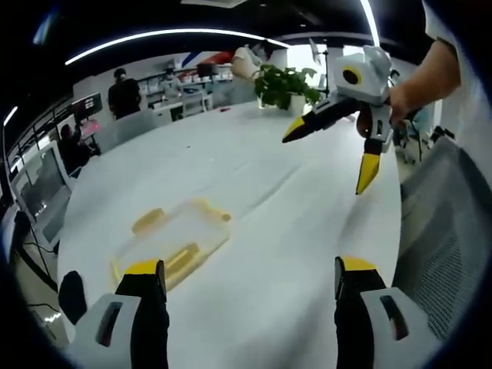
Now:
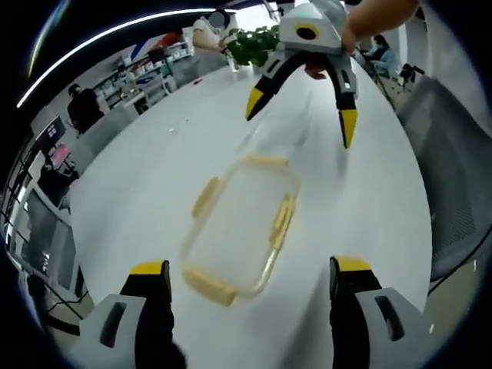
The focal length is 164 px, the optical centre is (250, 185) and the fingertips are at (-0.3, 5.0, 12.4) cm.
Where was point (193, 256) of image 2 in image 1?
[122, 260]
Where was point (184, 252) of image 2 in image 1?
[118, 255]
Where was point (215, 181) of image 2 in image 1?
[159, 211]
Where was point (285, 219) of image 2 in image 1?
[192, 258]
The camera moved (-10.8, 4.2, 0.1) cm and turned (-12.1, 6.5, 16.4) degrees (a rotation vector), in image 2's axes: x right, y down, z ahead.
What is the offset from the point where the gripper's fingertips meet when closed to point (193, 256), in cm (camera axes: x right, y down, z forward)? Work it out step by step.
Match in image 1: (122, 260)
Lens distortion: too large to triangulate
Depth by eye ≈ 17.7 cm
Right of the camera ≈ -6.9 cm
Down from the camera ≈ 8.6 cm
From the fingertips = (right, down, depth) - fingertips = (-6.9, 8.6, 17.7) - (-0.3, 5.0, 12.4) = (-6.6, 3.6, 5.3) cm
Between the fingers? no
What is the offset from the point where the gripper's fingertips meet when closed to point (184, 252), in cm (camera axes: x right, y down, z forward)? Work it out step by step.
Match in image 1: (118, 255)
Lens distortion: too large to triangulate
Depth by eye ≈ 18.3 cm
Right of the camera ≈ -8.4 cm
Down from the camera ≈ 8.5 cm
From the fingertips = (right, down, depth) - fingertips = (-8.4, 8.5, 18.3) - (-0.3, 5.0, 12.4) = (-8.1, 3.5, 5.9) cm
Between the fingers? no
